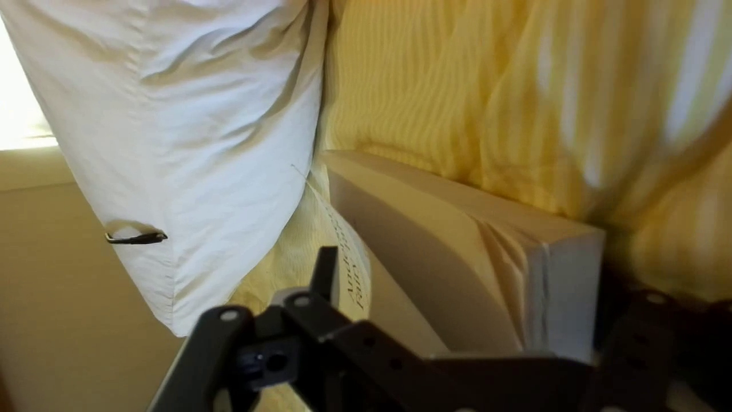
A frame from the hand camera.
Which lies at a shorter distance from the camera: the spot at pixel x=406, y=76 or the spot at pixel x=62, y=306? The spot at pixel x=406, y=76
camera to the spot at pixel x=105, y=392 longer than camera to the spot at pixel x=461, y=129? Yep
Relative to the spot at pixel x=373, y=325, how far back does the spot at pixel x=348, y=91 sit? Roughly 18.7 cm
Checking: how far is the spot at pixel x=62, y=306 from the spot at pixel x=348, y=91? Roughly 137.7 cm
Checking: how far is the spot at pixel x=202, y=104 from my camera right now? Roughly 28.3 cm
